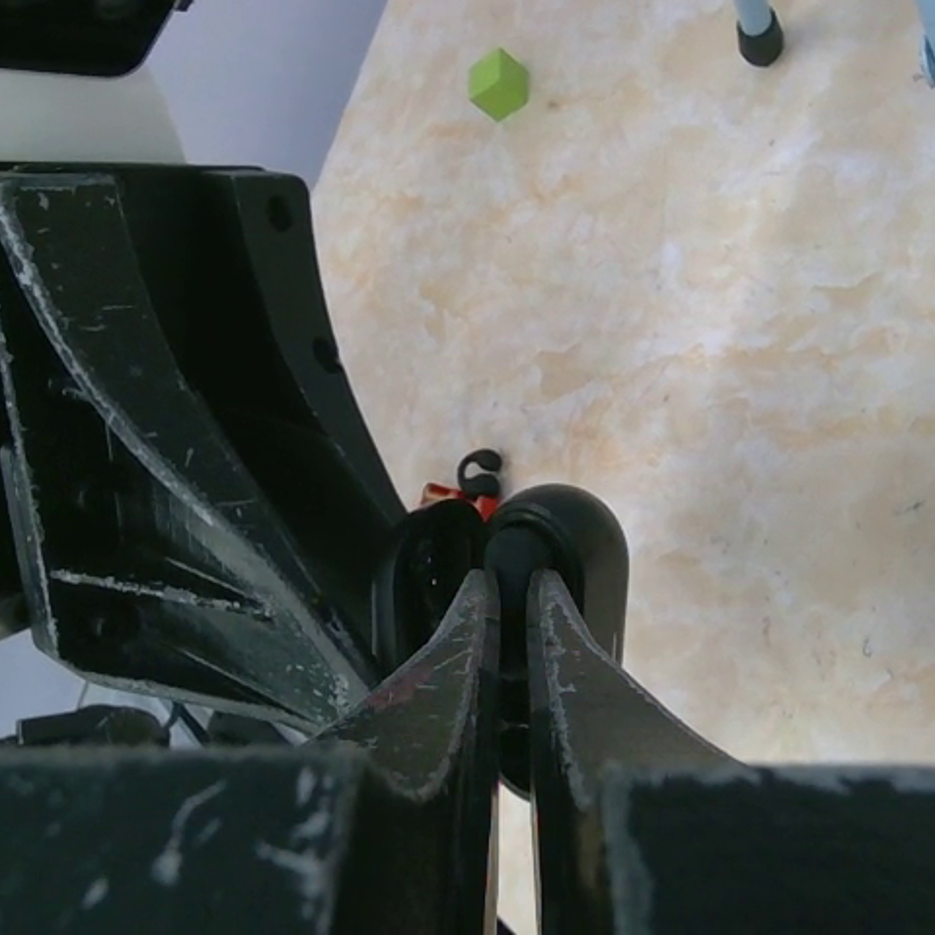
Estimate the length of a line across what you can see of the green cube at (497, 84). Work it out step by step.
Real size ≈ 3.7 cm
Edges: (476, 63), (521, 108)
Size in pixels = sqrt((521 - 476)^2 + (108 - 63)^2) = 64 px
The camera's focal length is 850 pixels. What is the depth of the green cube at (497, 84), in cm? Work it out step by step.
Depth = focal length * real size / size in pixels = 850 * 3.7 / 64 = 49.1 cm
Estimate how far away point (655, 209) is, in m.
0.415
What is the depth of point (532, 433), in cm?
43.3
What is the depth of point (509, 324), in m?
0.465
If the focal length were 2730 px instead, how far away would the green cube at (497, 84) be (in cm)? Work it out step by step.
Depth = focal length * real size / size in pixels = 2730 * 3.7 / 64 = 157.8 cm
